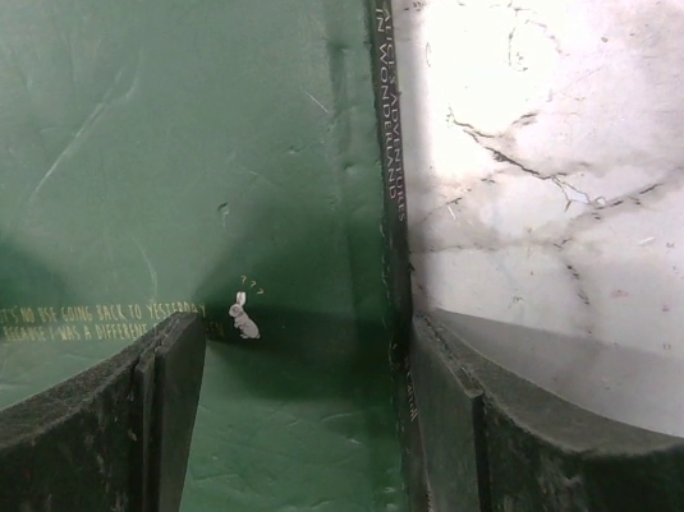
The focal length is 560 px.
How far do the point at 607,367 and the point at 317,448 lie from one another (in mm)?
78

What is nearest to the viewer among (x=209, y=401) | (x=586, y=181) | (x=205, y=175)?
(x=586, y=181)

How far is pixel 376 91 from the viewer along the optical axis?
0.412 feet

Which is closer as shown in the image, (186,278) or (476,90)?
(476,90)

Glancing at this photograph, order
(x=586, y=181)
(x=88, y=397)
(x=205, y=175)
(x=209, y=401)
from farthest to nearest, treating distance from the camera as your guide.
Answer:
(x=209, y=401) → (x=205, y=175) → (x=586, y=181) → (x=88, y=397)

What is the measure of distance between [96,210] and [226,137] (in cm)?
4.3

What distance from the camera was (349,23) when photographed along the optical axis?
12.1 cm

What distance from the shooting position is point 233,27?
0.13 metres

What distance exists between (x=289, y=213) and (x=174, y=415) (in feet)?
0.18

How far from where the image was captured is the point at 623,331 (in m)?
0.12

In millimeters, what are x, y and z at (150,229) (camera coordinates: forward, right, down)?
(145, -51, -7)

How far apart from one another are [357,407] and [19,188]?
0.360ft

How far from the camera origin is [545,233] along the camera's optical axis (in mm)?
124

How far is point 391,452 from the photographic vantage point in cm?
15.0

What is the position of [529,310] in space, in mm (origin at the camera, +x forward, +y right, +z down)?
(132, 44, 13)

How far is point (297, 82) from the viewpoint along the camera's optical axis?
12.7 centimetres

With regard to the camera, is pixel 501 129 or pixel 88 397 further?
pixel 501 129

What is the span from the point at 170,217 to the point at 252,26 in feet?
0.17

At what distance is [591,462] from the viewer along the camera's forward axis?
1.84 inches

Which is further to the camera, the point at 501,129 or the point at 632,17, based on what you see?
the point at 501,129

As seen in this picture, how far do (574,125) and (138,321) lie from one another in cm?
12.1

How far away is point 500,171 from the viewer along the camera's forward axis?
0.13 meters

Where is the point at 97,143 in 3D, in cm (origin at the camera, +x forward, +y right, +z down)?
(14.1, -6.3, -2.9)
